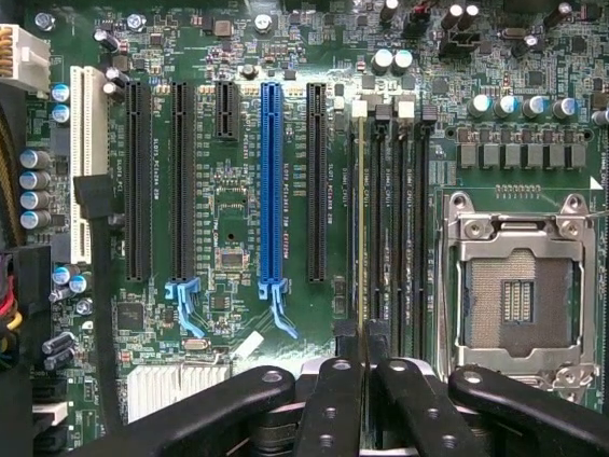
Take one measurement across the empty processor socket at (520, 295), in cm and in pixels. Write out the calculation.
Actual span ≈ 6.9 cm
Opposite edges: (451, 295), (594, 297)
Apparent span = √((594 − 451)² + (297 − 295)²) = 143 px
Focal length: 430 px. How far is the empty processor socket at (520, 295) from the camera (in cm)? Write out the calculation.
Depth = focal length × actual span ÷ apparent span = 430 × 6.9 ÷ 143 = 20.7 cm
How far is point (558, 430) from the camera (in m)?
0.082
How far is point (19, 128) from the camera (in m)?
0.191
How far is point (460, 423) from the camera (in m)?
0.081
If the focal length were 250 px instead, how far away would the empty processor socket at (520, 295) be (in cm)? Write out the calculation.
Depth = focal length × actual span ÷ apparent span = 250 × 6.9 ÷ 143 = 12.1 cm
